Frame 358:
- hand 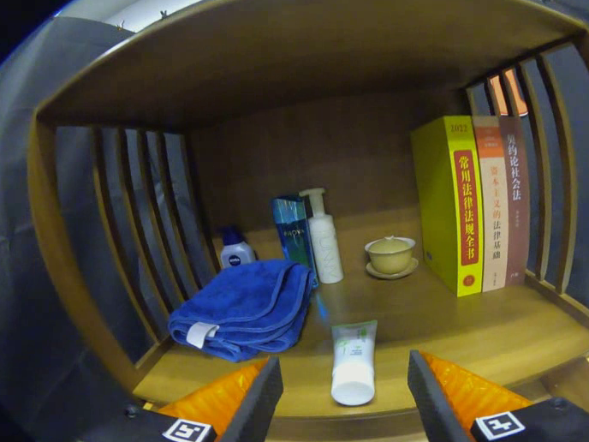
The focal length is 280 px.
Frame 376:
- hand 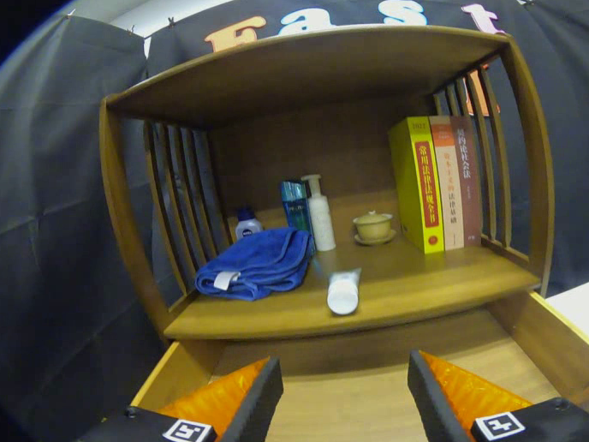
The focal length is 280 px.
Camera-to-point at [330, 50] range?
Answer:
It's roughly 31.9 centimetres from the lens.
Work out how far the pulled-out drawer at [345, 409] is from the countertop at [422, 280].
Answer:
It comes to 23.1 centimetres.
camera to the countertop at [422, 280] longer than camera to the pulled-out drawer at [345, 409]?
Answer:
yes
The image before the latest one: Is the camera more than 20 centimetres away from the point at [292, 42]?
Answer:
yes
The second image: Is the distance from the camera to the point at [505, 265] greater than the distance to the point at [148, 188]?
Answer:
no
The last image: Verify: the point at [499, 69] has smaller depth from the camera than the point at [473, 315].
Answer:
no
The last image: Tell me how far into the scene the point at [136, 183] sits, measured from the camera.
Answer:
Looks like 92.7 centimetres.
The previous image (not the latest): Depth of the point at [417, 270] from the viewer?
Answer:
Its depth is about 44.9 centimetres.
